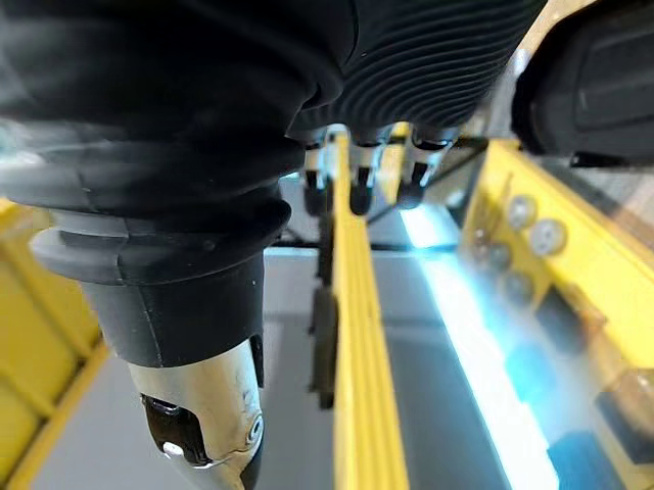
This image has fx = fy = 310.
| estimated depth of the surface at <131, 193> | 4.6 centimetres |
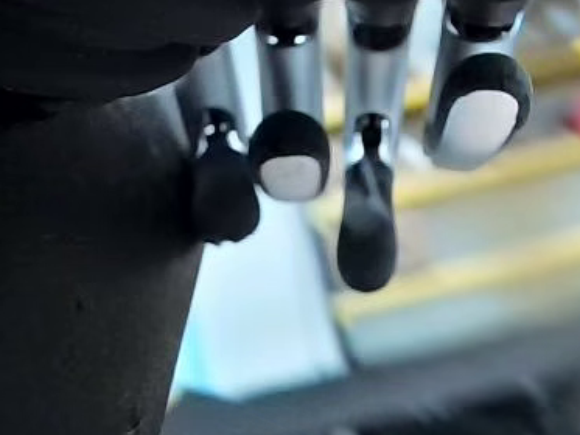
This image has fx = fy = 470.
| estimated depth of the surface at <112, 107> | 7.4 centimetres |
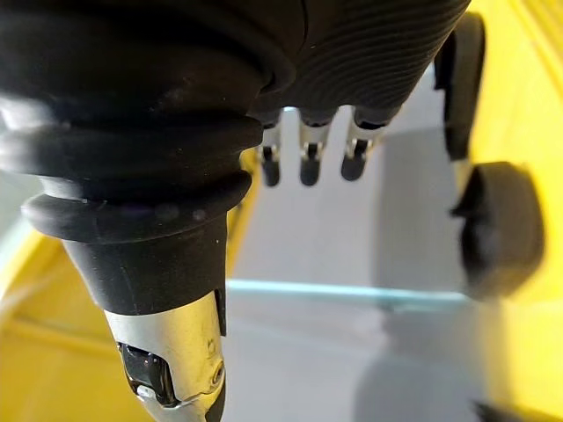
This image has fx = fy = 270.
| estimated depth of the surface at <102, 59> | 4.2 centimetres |
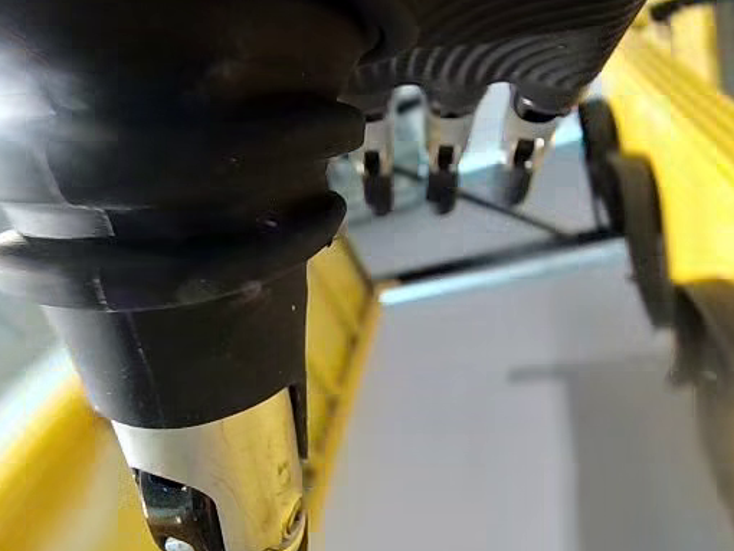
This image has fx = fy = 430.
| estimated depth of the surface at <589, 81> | 11.6 centimetres |
